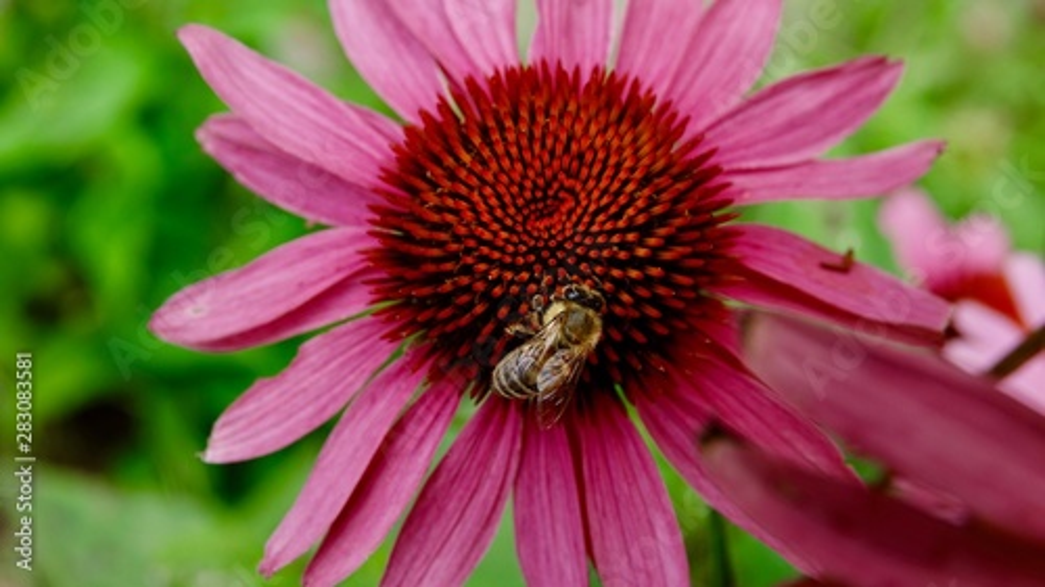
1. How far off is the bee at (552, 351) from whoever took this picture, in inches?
6.9 inches.
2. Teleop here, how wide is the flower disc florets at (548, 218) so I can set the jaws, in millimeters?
37 millimeters.
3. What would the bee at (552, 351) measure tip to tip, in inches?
0.5 inches.
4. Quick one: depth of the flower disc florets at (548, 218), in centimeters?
18.1 centimeters.
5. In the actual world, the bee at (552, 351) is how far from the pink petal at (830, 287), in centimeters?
3.0 centimeters.
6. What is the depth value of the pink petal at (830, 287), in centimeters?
18.0 centimeters.
